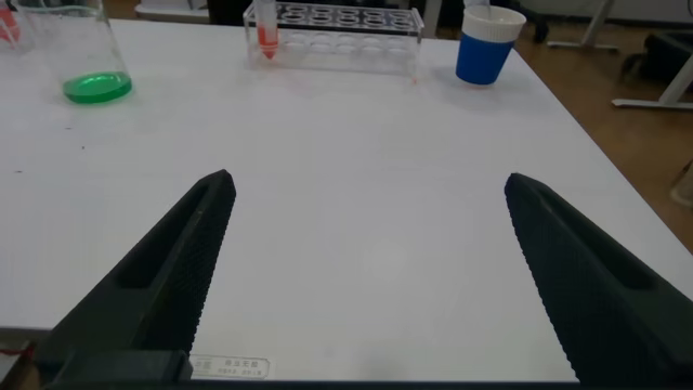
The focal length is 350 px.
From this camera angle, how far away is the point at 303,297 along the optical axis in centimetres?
25.0

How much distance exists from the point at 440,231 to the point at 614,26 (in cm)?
398.1

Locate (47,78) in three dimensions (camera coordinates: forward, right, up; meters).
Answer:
(0.456, -0.389, 0.158)

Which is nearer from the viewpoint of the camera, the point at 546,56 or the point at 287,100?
the point at 287,100

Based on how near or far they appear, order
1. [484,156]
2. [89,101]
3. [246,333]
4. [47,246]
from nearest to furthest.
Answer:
1. [246,333]
2. [47,246]
3. [484,156]
4. [89,101]

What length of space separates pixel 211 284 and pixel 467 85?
434mm

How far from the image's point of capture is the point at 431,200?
328 millimetres

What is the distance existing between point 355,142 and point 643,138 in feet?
6.818

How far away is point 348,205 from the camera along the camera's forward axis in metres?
0.319

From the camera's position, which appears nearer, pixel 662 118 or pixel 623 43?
pixel 662 118

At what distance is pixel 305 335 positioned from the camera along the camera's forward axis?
0.230 metres

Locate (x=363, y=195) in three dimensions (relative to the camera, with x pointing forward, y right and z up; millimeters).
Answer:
(329, 18, 3)

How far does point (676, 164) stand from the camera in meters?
1.637

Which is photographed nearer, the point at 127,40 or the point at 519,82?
the point at 519,82

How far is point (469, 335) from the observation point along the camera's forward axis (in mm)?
237

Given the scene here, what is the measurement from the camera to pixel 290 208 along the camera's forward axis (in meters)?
0.312

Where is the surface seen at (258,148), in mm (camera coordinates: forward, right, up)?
(371, -90, 53)

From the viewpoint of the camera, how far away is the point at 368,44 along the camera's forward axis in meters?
0.521

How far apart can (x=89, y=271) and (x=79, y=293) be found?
0.72 inches

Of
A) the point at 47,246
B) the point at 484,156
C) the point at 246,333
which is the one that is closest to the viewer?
the point at 246,333

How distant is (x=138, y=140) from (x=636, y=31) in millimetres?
4106

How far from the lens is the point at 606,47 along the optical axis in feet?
8.827

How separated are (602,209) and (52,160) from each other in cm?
53.4
